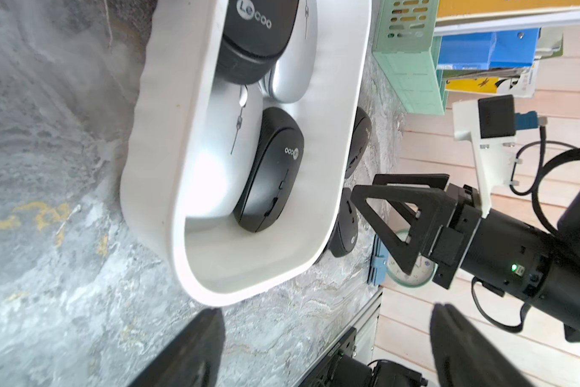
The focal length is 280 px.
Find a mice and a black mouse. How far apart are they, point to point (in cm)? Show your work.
Mice: pixel (284, 83), depth ≈ 22.8 cm
Black mouse: pixel (279, 152), depth ≈ 21.8 cm
Difference in the image plane ≈ 5.2 cm
Depth difference = 22.8 − 21.8 = 1.0 cm
Total distance = √(difference in the image plane² + depth difference²) = √(5.2² + 1.0²) = 5.3 cm
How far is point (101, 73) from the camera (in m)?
0.138
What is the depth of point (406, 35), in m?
0.419
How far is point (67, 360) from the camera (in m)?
0.142
